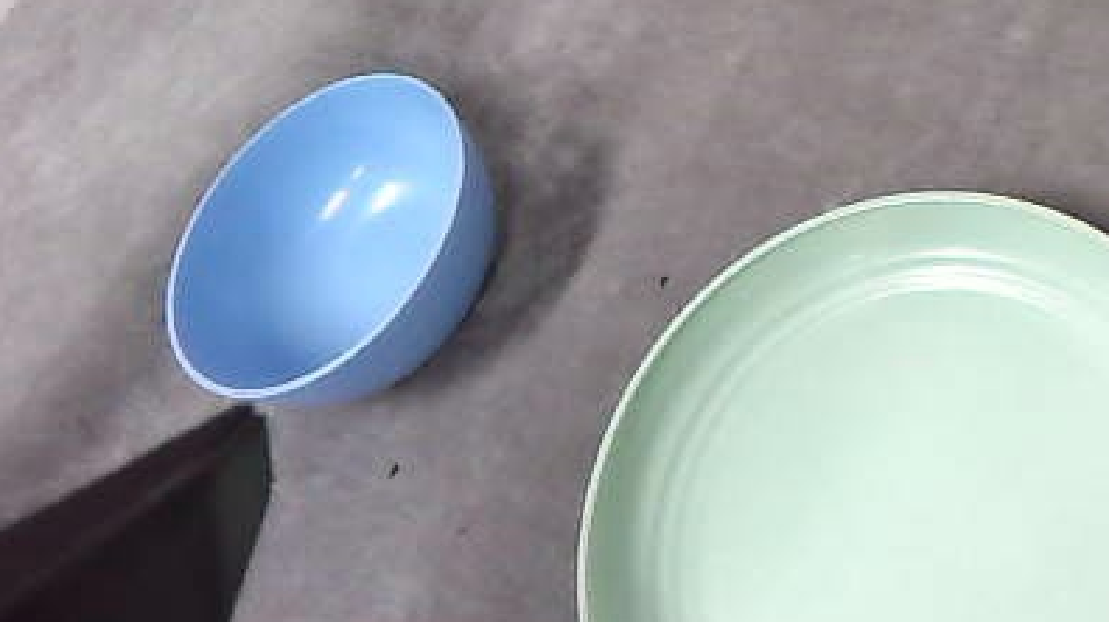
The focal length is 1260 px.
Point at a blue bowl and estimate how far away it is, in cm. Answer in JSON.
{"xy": [337, 242], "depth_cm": 53.1}
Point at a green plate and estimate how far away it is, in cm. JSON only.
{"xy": [897, 570], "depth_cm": 36.2}
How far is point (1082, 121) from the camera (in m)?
0.418
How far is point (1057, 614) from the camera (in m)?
0.339
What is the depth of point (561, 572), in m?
0.412
